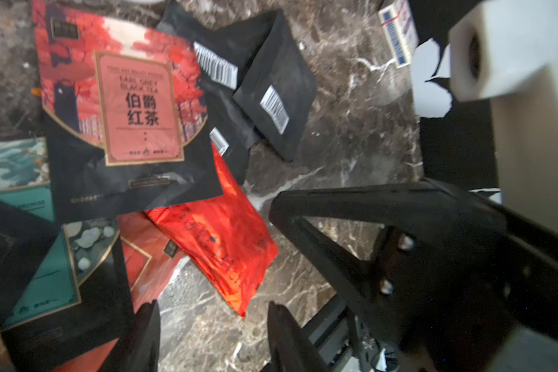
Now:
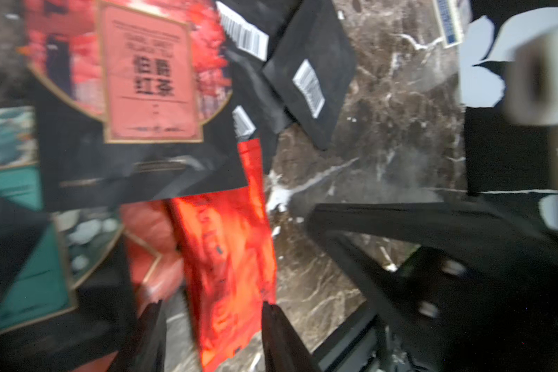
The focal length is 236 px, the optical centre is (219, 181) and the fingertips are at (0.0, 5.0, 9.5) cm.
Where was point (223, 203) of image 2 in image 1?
[205, 209]
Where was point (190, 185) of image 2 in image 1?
[175, 196]
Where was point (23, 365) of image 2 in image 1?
[36, 352]
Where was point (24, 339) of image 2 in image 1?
[38, 330]
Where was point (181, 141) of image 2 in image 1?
[167, 160]
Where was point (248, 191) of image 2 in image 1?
[225, 199]
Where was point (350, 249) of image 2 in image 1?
[314, 234]
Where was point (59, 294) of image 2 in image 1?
[67, 291]
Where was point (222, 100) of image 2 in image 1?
[200, 124]
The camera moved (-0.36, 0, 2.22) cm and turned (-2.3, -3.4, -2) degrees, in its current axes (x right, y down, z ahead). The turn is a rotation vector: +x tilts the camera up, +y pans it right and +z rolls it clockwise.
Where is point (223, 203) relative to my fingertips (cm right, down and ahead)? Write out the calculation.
In image 1: (205, 209)
Lens distortion: small
Corrected for the turn = (205, 209) rotated by (2.3, 3.4, 2) degrees = (218, 199)
Disparity in x = 218 - 223 = -5 px, too small to triangulate
Depth by eye: about 11.2 cm
Right of the camera = (x - centre x) * depth / focal length = (223 - 219) * 11.2 / 236 = 0.2 cm
Down from the camera = (y - centre y) * depth / focal length = (203 - 181) * 11.2 / 236 = 1.0 cm
Offset = (right, down, depth) - fingertips = (0.2, 1.0, 11.2) - (0.0, 5.0, 9.5) = (0.2, -4.0, 1.7) cm
Would closing now pinch that exact spot? no
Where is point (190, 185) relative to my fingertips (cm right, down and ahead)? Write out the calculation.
In image 1: (175, 196)
Lens distortion: small
Corrected for the turn = (175, 196) rotated by (2.3, 3.4, 2) degrees = (189, 185)
Disparity in x = 189 - 190 = -1 px, too small to triangulate
Depth by eye: about 10.0 cm
Right of the camera = (x - centre x) * depth / focal length = (190 - 219) * 10.0 / 236 = -1.2 cm
Down from the camera = (y - centre y) * depth / focal length = (185 - 181) * 10.0 / 236 = 0.2 cm
Offset = (right, down, depth) - fingertips = (-1.2, 0.2, 10.0) - (0.0, 5.0, 9.5) = (-1.2, -4.8, 0.5) cm
Would closing now pinch that exact spot? no
